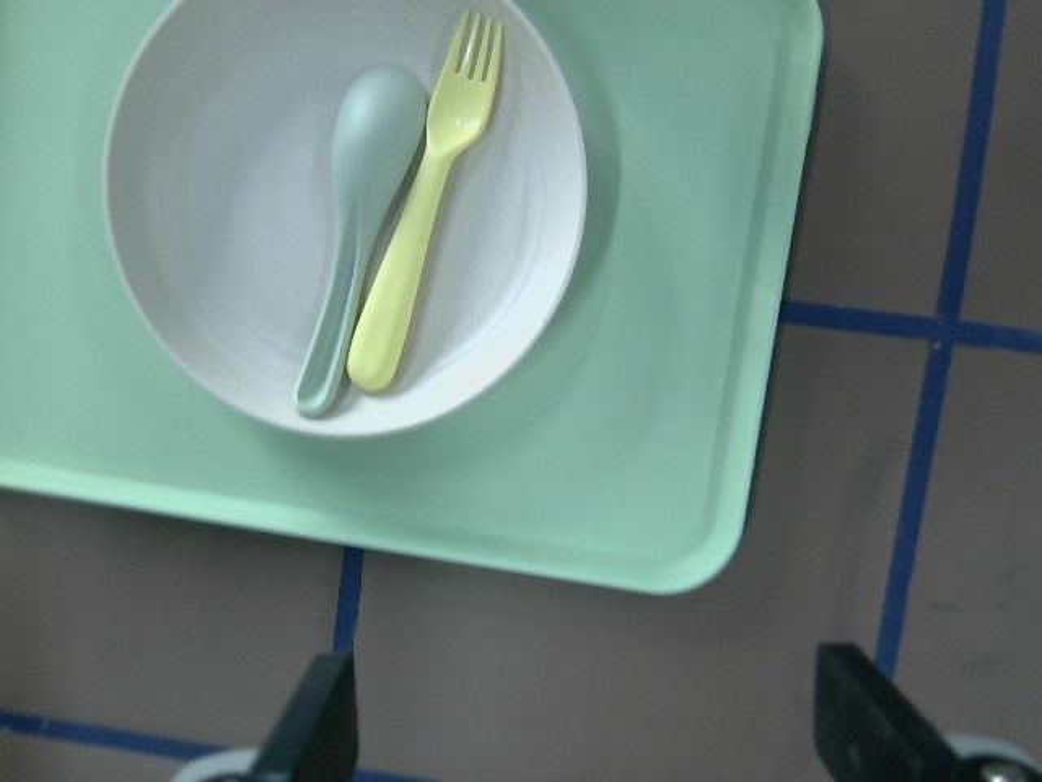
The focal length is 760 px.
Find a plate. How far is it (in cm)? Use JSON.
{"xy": [218, 210], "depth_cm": 32.8}
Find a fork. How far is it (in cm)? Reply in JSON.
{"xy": [464, 90], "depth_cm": 31.3}
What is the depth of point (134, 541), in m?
0.348
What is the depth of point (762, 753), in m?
0.341
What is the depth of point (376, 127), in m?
0.305
